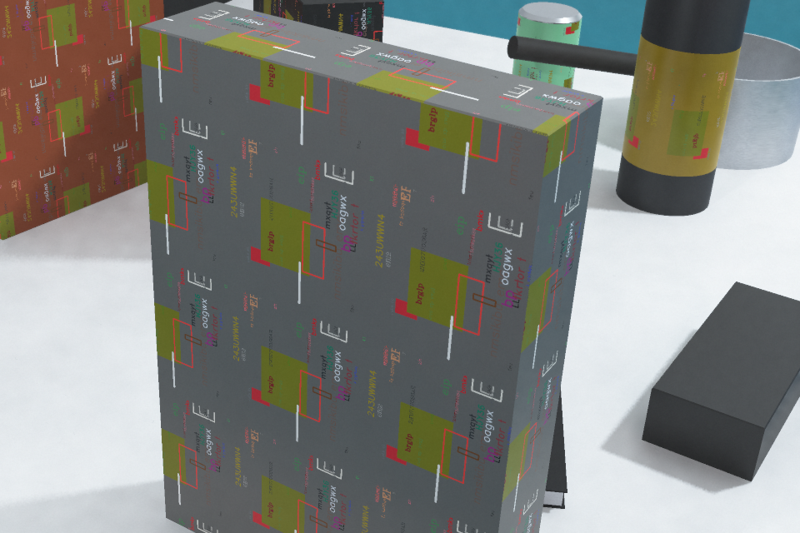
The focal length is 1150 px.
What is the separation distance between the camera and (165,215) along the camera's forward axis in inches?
22.30

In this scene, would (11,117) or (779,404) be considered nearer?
(779,404)

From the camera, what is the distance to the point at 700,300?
0.927m

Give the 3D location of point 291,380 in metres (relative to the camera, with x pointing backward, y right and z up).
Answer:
(-0.565, -0.053, -0.056)

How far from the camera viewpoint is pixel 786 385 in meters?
0.749

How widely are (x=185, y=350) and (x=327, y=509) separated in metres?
0.110

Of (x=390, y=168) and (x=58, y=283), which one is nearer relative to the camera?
(x=390, y=168)

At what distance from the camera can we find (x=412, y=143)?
18.56 inches

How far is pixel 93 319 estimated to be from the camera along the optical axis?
2.793 ft

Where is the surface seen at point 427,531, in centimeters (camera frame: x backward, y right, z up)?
(-55.5, 1.3, -12.8)

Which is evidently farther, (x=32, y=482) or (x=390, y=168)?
(x=32, y=482)

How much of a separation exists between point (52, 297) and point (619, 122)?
0.666 meters

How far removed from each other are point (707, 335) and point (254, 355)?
0.364 metres

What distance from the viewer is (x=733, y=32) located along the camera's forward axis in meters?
0.988

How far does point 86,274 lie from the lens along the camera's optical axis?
909mm

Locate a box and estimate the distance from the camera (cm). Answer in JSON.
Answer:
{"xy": [356, 277], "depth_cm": 51.6}

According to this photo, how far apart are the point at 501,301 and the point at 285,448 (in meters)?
0.167

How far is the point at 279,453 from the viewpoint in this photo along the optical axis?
1.938ft
